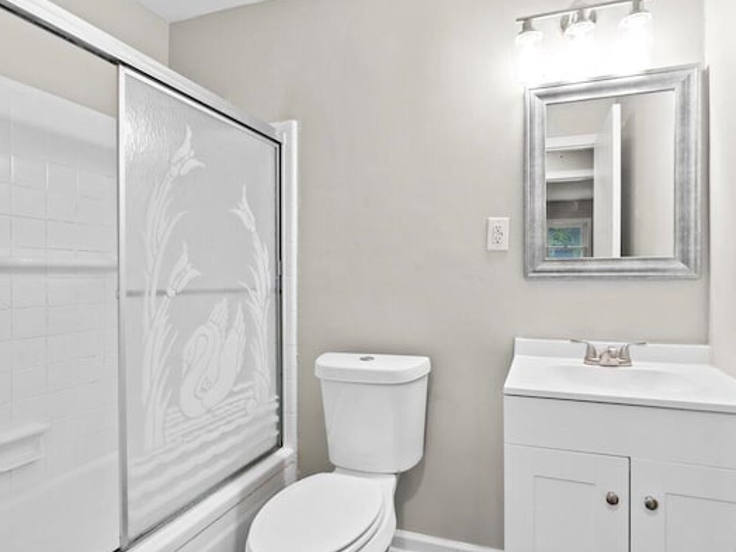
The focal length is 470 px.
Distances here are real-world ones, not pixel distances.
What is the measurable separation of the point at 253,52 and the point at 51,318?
135 cm

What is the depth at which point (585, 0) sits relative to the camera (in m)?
1.59

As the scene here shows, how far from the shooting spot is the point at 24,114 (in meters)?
1.61

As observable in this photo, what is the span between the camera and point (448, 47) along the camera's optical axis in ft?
5.77

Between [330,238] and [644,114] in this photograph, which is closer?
[644,114]

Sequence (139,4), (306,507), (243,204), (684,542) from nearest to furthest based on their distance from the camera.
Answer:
1. (684,542)
2. (306,507)
3. (243,204)
4. (139,4)

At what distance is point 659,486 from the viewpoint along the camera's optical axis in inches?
44.7

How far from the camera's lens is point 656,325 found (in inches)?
59.8

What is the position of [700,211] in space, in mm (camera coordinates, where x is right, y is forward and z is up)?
(1080, 1456, 210)

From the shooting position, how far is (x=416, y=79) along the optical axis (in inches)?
71.1

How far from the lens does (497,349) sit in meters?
1.70

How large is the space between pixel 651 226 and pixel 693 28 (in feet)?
2.16

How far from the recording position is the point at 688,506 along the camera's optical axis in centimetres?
111

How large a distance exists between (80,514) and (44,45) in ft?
5.45

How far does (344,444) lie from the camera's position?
5.56 feet

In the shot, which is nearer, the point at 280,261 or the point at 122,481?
the point at 122,481

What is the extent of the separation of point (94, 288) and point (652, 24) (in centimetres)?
219

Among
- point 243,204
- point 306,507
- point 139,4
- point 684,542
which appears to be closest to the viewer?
point 684,542

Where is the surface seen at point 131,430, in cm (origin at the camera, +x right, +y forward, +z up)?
(-63, 128, -41)

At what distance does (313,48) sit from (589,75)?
111 cm

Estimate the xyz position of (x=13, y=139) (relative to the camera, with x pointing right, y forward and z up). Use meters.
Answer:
(-1.14, 1.57, 0.44)

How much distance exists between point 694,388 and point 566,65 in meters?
1.13

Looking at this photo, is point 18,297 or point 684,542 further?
point 18,297
